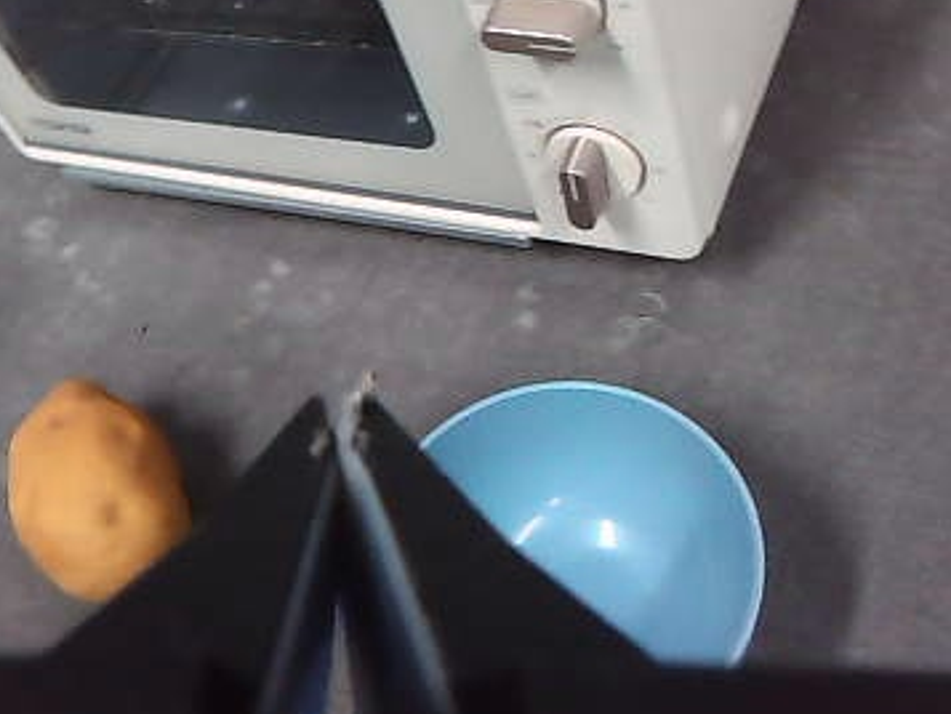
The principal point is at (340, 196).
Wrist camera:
Operator: To reach the potato, what x, y, z offset in centimeters should be added to the fingertip position? Axes are the camera's: x forward, y right, z down.
Robot: 30.1, -8.8, 7.9
